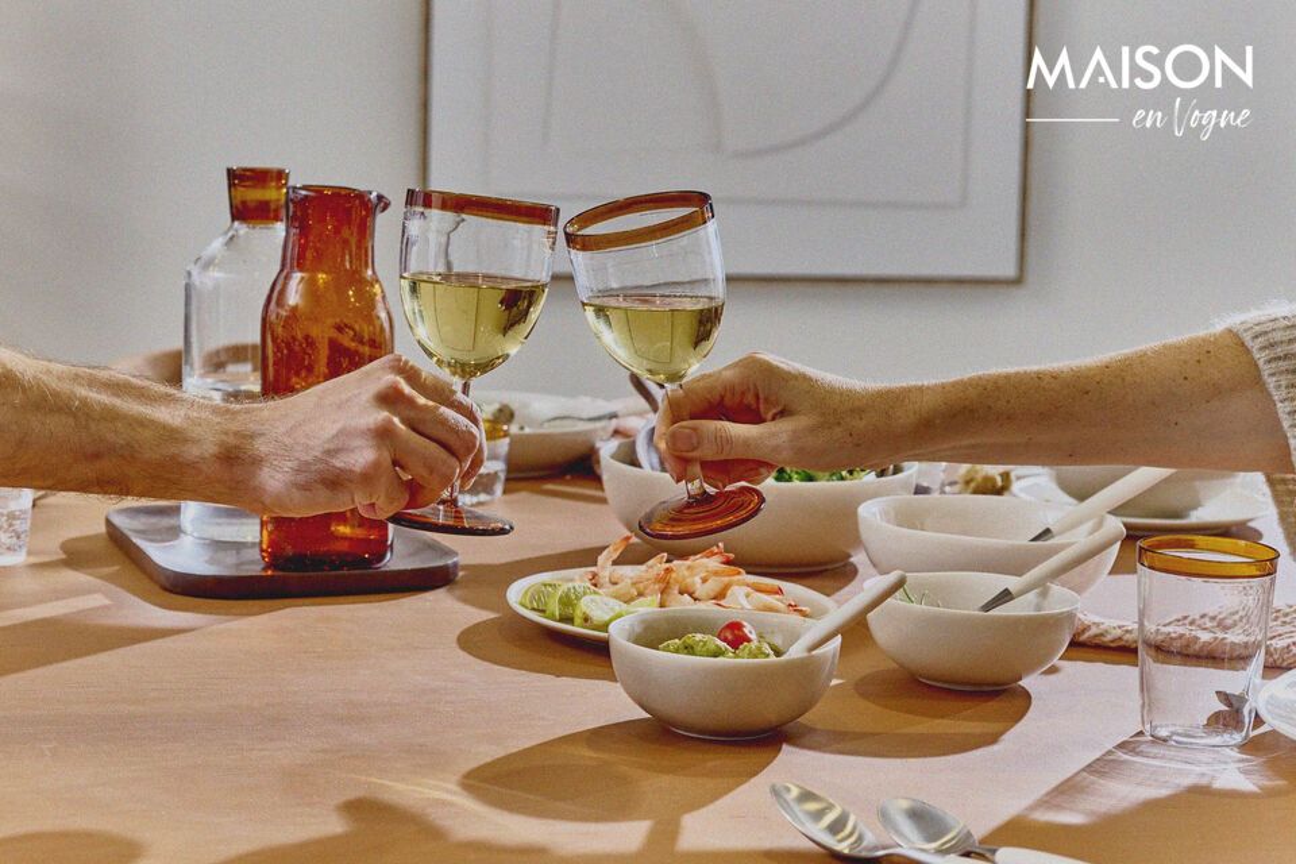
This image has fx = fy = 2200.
the wine glass near [660, 321] observed depth:
1.25 m
the white bowl near [772, 531] distance to camera:
1.49 m
point-to-point distance the surface at [178, 471]–the white ceramic dish near [594, 636]:
0.26 m
the wine glass near [660, 321] distance from the amber glass carafe near [323, 348]:
0.29 m
the surface at [178, 471] depth from viewpoint:
1.24 m
the clear glass carafe near [231, 321] / the white bowl near [772, 531] distance:
0.43 m
distance camera to the amber glass carafe near [323, 348]:
1.44 m
the white ceramic dish near [594, 636] camera distance:
1.30 m
